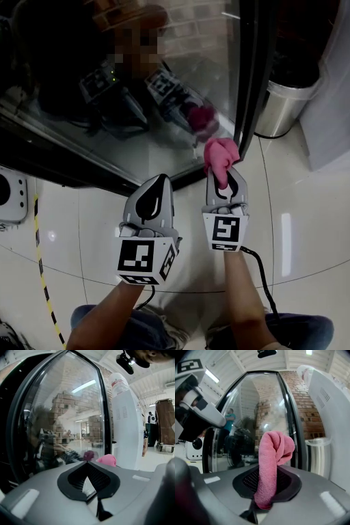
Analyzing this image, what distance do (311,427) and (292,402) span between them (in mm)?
448

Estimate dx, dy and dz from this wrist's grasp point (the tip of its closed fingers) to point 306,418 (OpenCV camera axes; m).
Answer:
(0.472, -0.272, 0.326)

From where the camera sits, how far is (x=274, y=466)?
79 mm

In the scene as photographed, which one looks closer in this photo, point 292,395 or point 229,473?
point 229,473

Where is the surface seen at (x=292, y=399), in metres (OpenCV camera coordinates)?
(0.124, -0.166, 0.173)

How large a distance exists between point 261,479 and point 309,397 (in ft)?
3.193

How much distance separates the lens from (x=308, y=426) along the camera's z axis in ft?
1.355

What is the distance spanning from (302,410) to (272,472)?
70.1 centimetres

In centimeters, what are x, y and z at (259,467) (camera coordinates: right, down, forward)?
(-0.5, 5.2, 8.2)

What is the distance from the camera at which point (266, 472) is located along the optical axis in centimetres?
7.3

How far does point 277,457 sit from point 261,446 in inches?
1.45

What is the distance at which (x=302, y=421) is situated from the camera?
44.5 centimetres

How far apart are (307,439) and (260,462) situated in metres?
0.541

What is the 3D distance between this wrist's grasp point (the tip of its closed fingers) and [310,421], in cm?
63.6

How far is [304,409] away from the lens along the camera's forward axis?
1.487ft

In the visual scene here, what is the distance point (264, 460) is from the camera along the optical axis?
8.3cm

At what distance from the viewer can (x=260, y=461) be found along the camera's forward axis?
86mm

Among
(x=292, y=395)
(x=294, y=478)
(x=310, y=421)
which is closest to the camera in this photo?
(x=294, y=478)

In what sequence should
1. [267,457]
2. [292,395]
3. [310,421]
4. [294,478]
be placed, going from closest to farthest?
[294,478] → [267,457] → [292,395] → [310,421]

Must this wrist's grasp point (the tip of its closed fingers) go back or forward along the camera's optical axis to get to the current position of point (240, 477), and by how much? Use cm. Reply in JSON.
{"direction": "back", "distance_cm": 5.7}

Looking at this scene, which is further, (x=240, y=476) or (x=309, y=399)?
(x=309, y=399)

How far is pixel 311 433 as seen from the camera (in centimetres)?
38.5

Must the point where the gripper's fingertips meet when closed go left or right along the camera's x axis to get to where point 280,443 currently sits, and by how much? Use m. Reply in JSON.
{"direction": "right", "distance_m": 0.030}

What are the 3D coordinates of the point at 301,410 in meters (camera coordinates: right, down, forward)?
(0.450, -0.320, 0.465)

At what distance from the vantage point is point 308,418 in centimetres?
42.4

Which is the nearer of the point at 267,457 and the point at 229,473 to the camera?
the point at 229,473

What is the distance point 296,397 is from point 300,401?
0.313ft
